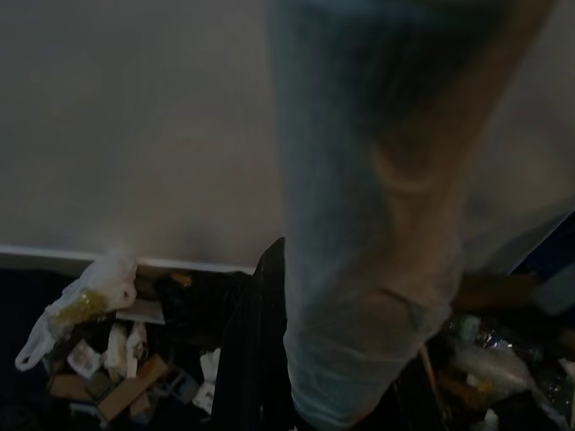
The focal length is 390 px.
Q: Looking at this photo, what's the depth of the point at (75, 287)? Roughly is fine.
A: Looks like 28 in.
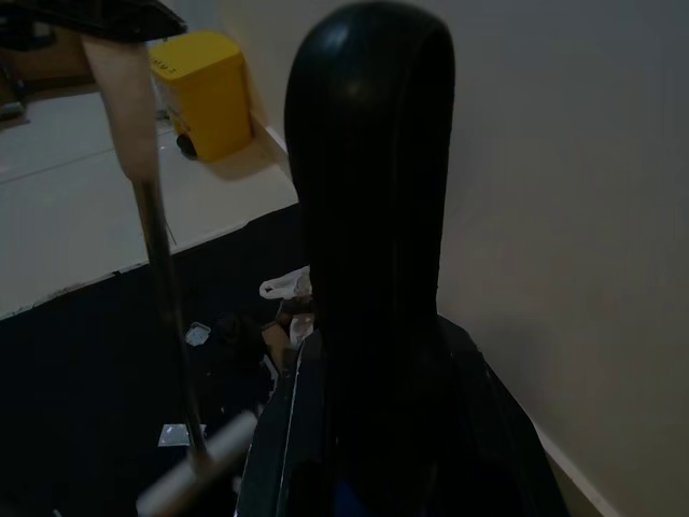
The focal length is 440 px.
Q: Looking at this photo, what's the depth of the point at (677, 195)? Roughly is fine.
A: Looks like 13 in.
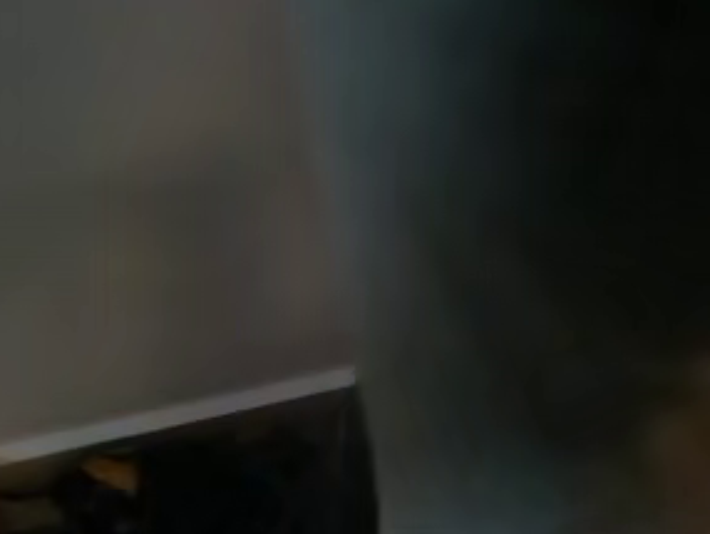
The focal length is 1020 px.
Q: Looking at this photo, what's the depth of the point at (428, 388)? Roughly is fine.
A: Looks like 2 in.
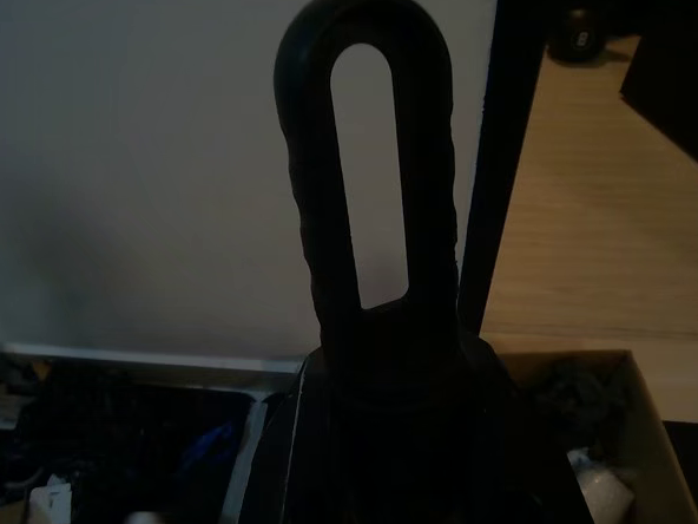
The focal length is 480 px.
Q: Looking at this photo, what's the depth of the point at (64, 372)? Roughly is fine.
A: Looks like 30 in.
